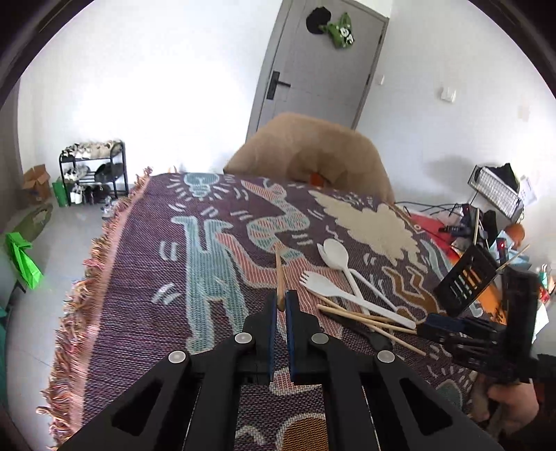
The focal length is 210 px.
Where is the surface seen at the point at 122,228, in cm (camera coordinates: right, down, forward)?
(-23.5, -1.9, 25.7)

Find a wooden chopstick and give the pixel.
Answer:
(278,267)

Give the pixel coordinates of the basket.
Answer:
(466,281)

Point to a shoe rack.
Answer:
(93,173)

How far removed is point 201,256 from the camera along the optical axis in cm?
26.5

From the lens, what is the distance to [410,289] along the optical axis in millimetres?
311

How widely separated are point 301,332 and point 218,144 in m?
1.709

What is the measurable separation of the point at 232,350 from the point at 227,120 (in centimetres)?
167.8

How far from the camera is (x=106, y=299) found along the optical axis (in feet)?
0.569

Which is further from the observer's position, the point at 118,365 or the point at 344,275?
the point at 344,275

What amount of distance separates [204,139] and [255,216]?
143.0cm

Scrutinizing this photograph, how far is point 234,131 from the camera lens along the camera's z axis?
1.470 metres

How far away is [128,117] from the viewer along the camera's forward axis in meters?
1.141

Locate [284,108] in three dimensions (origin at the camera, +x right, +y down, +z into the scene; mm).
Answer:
(37, -1016, 1411)

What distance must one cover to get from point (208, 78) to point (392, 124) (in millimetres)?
1340

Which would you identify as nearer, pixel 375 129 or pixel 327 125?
pixel 327 125

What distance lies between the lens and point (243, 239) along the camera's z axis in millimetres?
313

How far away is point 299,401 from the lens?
0.155 m

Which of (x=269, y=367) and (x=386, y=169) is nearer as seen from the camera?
(x=269, y=367)

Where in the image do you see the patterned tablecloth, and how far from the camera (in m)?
(146, 263), 0.231 m

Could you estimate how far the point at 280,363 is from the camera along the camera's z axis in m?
0.184
